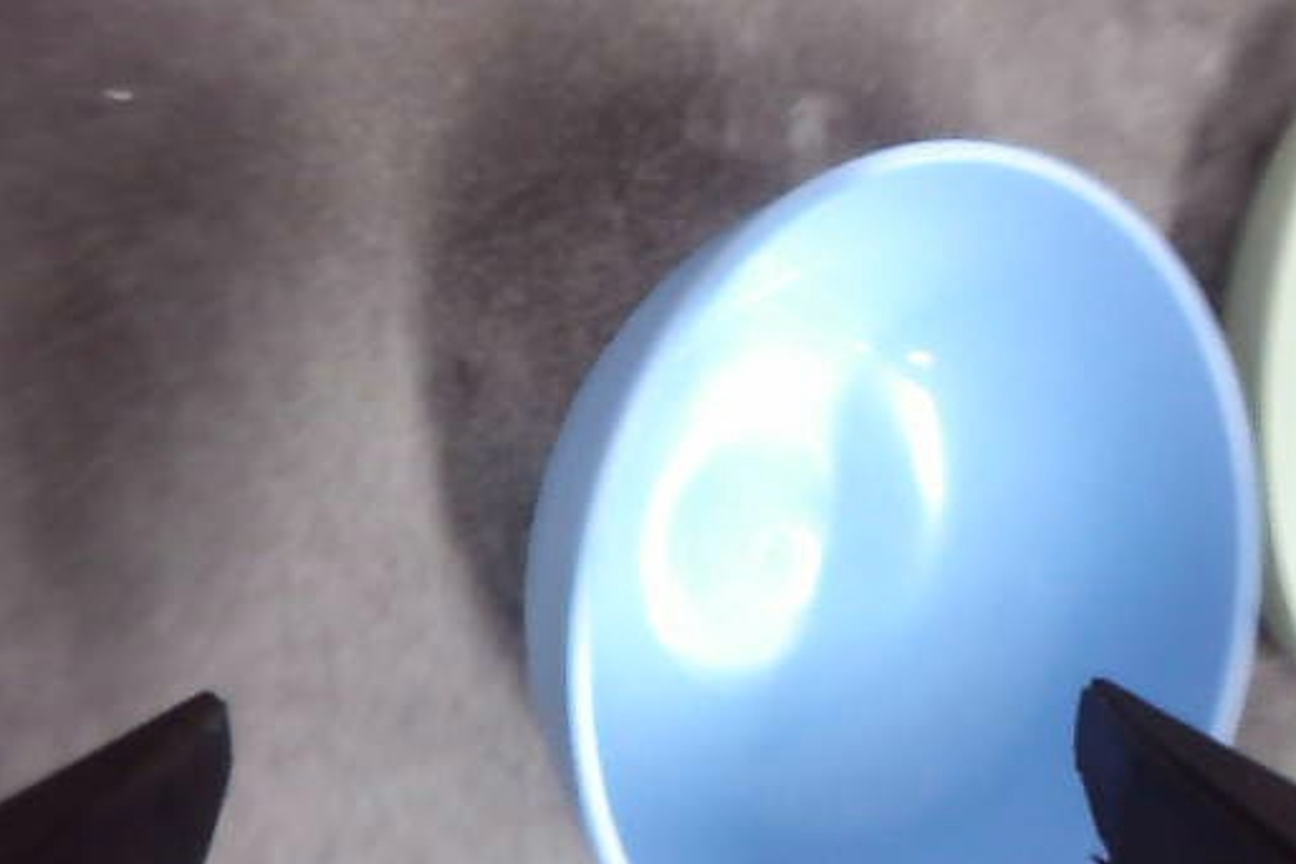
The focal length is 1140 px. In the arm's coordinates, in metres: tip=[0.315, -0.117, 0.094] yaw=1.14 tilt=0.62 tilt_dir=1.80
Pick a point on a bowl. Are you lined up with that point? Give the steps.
Bowl: pixel (893, 594)
Where the gripper would land, going straight down: (586, 686)
Error right in the image ≈ 0.090 m
Error up in the image ≈ 0.001 m
Image right, in the arm's axes = (cos(yaw), sin(yaw)) = (cos(1.14), sin(1.14)) = (0.418, 0.909)
Image up, in the arm's axes = (-sin(yaw), cos(yaw)) = (-0.909, 0.418)
Move = error right × image right + error up × image up = 0.090 × (0.418, 0.909) + 0.001 × (-0.909, 0.418) = (0.037, 0.082) m
Target = tip + move = (0.315, -0.117) + (0.037, 0.082) = (0.352, -0.035) m
Distance to move = √(0.037² + 0.082²) = 0.090 m
Lined up (within 0.02 m)? 0.090 ≥ 0.02, so no
